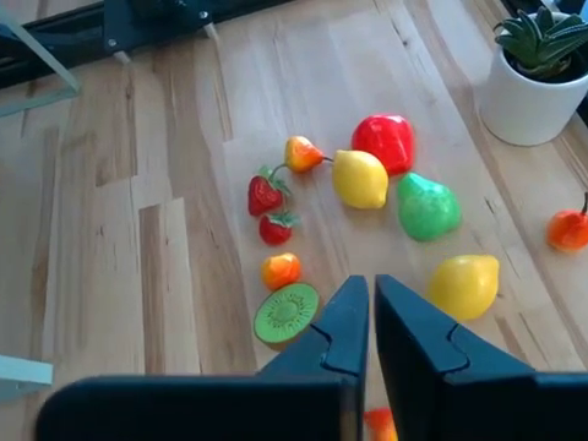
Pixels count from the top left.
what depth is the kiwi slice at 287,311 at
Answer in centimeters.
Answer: 28 centimeters
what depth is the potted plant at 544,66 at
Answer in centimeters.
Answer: 27 centimeters
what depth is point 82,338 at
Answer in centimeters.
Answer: 34 centimeters
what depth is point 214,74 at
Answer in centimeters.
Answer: 44 centimeters
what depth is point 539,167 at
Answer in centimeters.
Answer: 31 centimeters
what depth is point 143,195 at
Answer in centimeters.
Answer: 39 centimeters
